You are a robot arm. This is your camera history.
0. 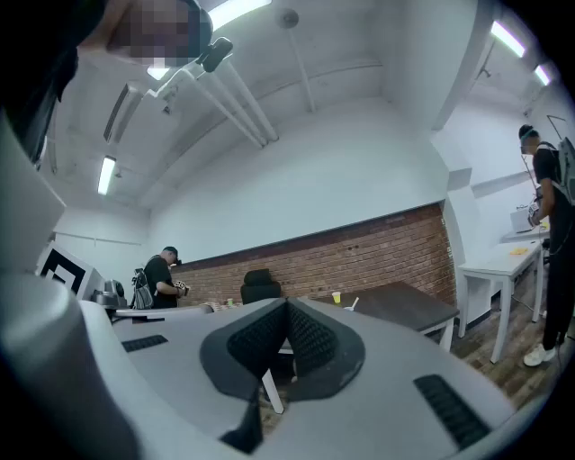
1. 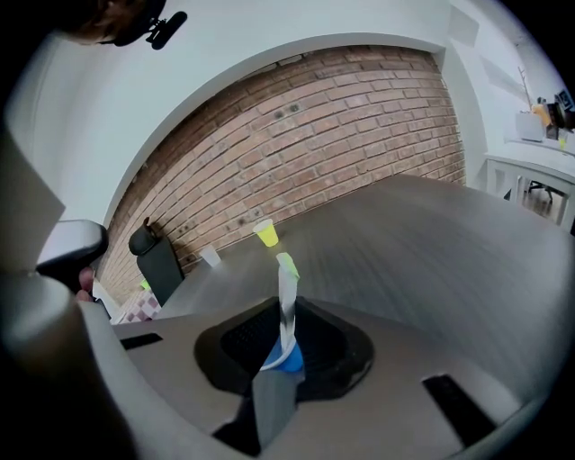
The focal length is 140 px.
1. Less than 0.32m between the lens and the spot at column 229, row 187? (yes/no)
No
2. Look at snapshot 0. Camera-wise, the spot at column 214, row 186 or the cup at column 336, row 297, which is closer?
That's the cup at column 336, row 297.
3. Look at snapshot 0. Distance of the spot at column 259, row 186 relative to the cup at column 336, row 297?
Close to 1.41m.
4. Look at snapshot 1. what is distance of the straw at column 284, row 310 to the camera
Maybe 0.10m.
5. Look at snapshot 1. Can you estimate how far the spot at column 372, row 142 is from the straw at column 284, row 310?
Best guess: 0.69m.
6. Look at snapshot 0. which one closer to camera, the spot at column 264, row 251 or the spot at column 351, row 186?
The spot at column 351, row 186 sits closer.
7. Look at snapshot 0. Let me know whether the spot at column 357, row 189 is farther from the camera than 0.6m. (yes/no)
Yes
